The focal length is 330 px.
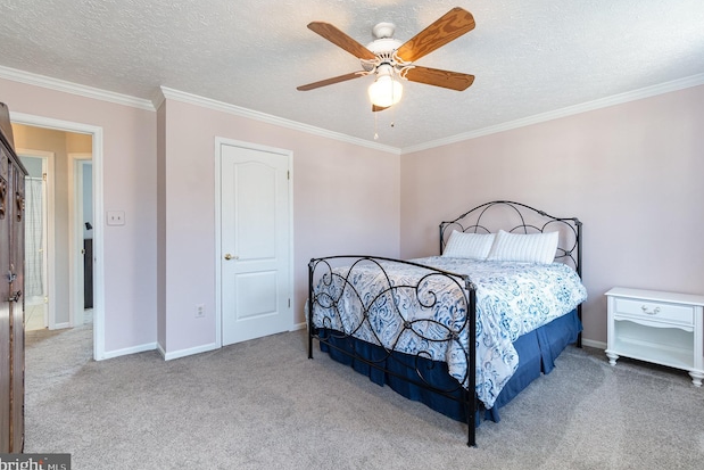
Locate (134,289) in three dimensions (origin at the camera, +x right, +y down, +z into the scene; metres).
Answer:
(-2.03, 0.51, 3.10)

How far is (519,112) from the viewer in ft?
11.1

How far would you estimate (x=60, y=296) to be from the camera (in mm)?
3882

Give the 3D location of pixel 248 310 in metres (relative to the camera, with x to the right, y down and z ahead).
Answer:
(-1.09, 0.79, 3.48)

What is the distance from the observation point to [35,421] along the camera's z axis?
6.53 ft

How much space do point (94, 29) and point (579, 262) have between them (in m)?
4.28

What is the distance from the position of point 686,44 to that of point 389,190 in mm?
3244

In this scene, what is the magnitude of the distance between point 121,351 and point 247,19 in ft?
9.74

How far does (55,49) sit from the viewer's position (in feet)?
7.47

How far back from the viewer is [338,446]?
5.79ft

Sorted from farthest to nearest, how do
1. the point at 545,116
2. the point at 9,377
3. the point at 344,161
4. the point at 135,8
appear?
1. the point at 344,161
2. the point at 545,116
3. the point at 135,8
4. the point at 9,377

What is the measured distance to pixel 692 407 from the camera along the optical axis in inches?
81.5

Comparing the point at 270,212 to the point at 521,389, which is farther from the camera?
the point at 270,212

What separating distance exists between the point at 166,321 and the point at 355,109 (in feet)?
8.82

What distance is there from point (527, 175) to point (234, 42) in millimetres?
3140

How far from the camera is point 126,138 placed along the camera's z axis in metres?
3.06

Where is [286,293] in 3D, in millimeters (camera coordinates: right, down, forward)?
(-750, 660, 3761)

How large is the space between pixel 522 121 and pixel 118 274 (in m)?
4.34

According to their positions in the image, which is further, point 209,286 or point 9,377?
point 209,286

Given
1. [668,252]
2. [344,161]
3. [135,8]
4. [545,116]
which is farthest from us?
[344,161]

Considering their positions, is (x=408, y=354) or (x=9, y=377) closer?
(x=9, y=377)

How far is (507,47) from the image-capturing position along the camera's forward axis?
7.26 ft

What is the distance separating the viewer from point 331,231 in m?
4.20
